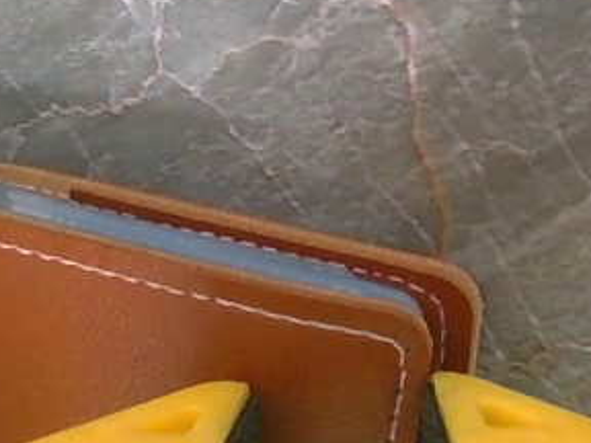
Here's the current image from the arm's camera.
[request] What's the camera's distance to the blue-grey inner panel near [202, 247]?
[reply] 9.8cm
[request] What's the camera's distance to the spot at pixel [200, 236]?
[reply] 10.0cm
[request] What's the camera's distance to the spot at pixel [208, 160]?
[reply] 10.6cm
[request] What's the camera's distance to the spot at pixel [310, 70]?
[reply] 9.5cm
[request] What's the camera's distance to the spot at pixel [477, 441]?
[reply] 7.6cm
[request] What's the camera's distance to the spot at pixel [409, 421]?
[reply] 9.1cm
